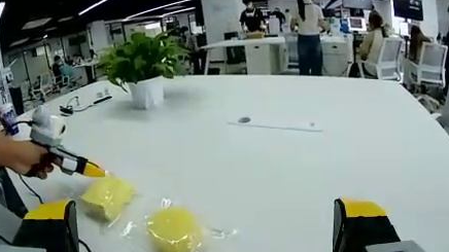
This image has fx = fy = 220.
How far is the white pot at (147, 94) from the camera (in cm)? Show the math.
Real span ≈ 13.8 cm
Edges: (132, 97), (163, 91)
Span in the image = sqrt((163 - 132)^2 + (97 - 91)^2) = 32 px
Distance from the camera = focal length * real span / span in the image = 220 * 13.8 / 32 = 94.9 cm
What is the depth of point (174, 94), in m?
1.051
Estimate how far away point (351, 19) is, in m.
2.521
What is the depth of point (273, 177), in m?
0.403
